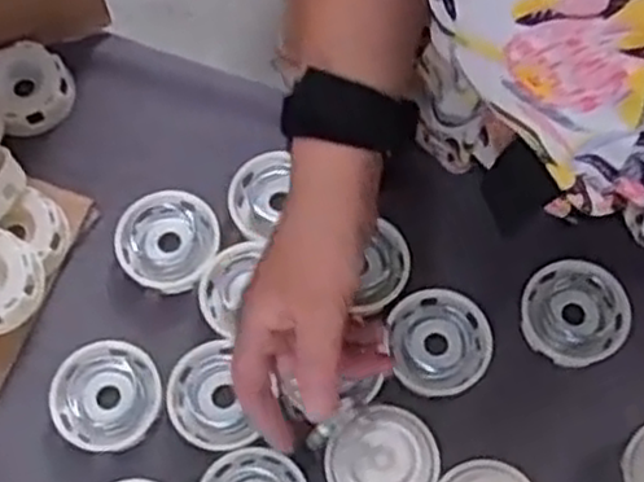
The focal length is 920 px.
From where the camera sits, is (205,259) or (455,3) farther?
(205,259)

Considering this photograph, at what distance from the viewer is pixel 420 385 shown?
528mm

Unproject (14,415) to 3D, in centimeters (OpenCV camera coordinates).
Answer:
(-17.4, 9.9, 52.5)

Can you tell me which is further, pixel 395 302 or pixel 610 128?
pixel 395 302

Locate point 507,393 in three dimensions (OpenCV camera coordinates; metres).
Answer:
(0.107, 0.088, 0.532)

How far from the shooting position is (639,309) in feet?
1.79

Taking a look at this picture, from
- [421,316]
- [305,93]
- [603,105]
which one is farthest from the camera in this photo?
[421,316]

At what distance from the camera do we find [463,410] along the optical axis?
1.726 feet

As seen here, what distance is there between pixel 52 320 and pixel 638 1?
0.39 m

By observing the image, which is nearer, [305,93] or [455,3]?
[455,3]

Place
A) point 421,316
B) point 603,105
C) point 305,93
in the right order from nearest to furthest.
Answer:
point 603,105
point 305,93
point 421,316

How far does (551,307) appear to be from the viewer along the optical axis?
0.55m

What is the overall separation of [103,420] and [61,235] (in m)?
0.12

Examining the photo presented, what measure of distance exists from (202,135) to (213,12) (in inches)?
29.64

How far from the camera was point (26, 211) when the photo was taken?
0.55m

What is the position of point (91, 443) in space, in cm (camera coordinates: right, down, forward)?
(-12.8, 11.3, 51.5)

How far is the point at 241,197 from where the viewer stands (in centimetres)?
57.4

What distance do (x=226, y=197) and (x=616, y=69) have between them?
33.4 cm

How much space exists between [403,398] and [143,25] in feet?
2.85

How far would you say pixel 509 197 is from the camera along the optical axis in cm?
45.0

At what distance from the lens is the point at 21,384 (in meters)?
0.53

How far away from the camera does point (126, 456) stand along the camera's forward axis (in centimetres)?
51.5
